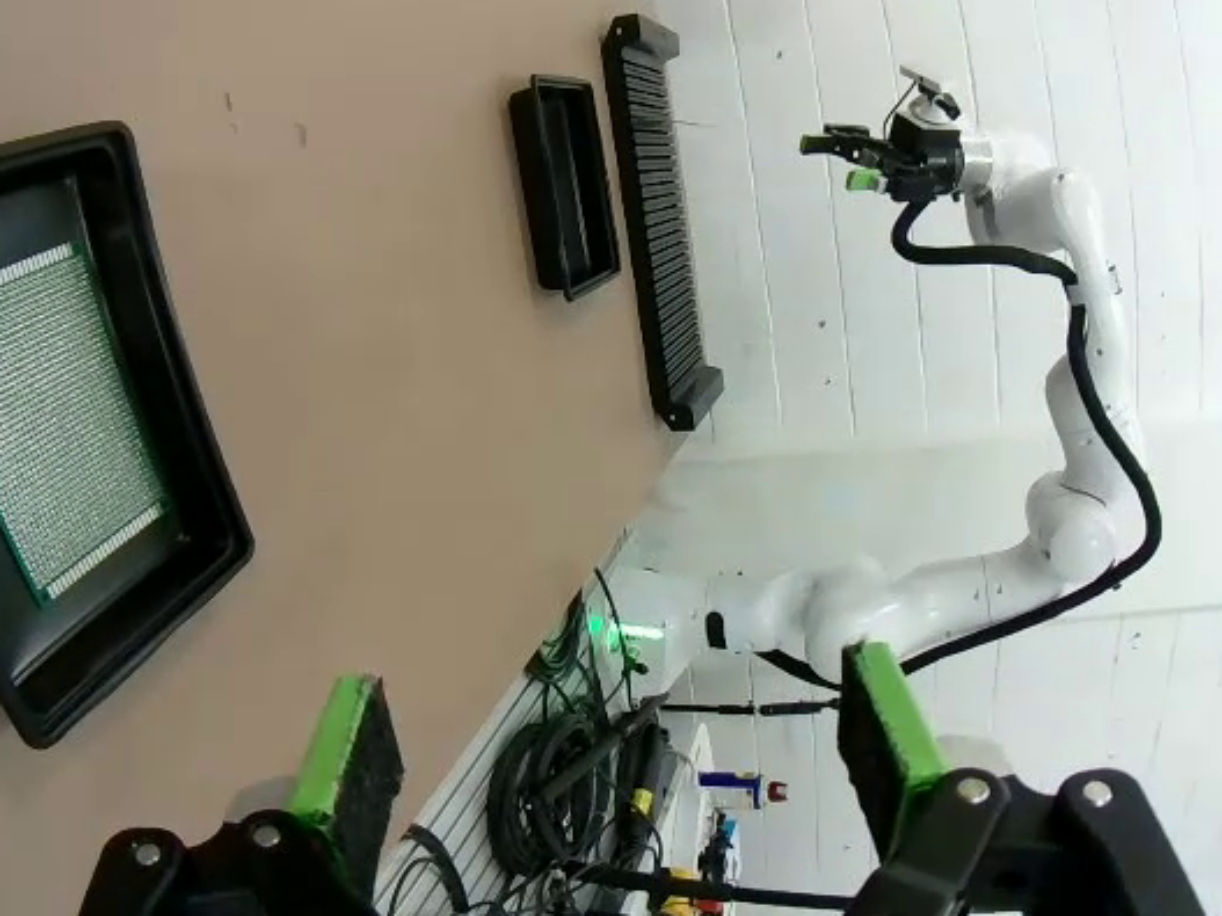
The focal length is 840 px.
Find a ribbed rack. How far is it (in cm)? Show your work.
Position in the image: (664, 221)
Edge pixels: (635, 16), (690, 429)
Size in pixels = sqrt((690 - 635)^2 + (429 - 16)^2) = 417 px
Real size: about 48.2 cm
Distance from the camera = focal length * real size / size in pixels = 840 * 48.2 / 417 = 97.1 cm
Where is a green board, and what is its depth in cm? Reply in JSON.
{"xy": [38, 420], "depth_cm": 25.4}
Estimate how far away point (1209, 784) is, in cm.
210.0
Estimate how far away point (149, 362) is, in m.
0.293
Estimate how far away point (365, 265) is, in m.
0.461
